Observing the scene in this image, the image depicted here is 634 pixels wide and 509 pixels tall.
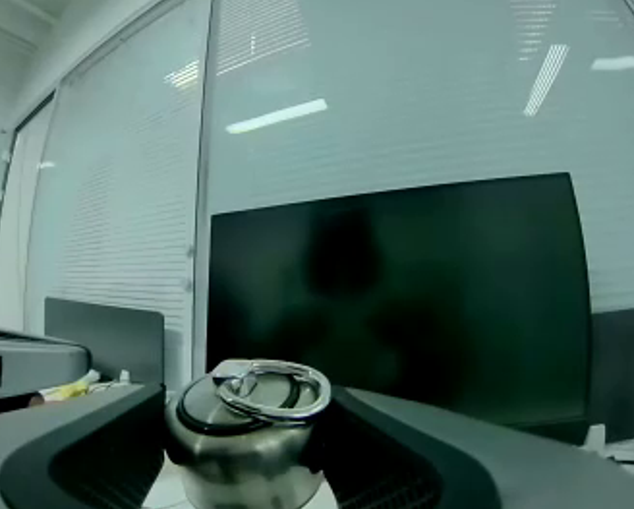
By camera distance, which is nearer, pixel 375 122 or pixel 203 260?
pixel 375 122

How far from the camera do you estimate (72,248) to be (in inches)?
35.68

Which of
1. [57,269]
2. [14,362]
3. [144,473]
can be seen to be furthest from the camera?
[57,269]

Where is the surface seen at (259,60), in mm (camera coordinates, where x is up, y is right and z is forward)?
(556, -142, 730)

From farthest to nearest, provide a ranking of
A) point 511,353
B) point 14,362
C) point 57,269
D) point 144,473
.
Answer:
point 57,269
point 511,353
point 14,362
point 144,473

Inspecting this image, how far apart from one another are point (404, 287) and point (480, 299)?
106 millimetres

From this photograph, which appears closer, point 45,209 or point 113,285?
point 113,285

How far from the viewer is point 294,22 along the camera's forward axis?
2.326 ft

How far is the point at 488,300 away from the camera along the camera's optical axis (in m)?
0.391

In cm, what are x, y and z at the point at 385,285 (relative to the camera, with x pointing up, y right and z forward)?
(-4.4, 10.0, 42.9)

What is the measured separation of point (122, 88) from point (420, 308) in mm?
1339

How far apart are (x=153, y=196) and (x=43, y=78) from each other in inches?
70.79

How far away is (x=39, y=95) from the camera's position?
4.024ft

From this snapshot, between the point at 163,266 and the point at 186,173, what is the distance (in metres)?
0.278

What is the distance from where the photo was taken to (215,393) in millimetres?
83

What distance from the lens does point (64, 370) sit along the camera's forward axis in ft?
0.396

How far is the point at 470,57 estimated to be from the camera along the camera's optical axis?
1.850 ft

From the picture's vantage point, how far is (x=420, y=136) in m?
0.587

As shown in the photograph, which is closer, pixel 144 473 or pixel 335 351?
pixel 144 473

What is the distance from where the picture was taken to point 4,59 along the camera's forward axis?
1.248 m

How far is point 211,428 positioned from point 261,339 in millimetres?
407

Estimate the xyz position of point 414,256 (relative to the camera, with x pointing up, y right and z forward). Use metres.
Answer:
(-0.003, 0.141, 0.424)

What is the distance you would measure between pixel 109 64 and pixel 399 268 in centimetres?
157.4
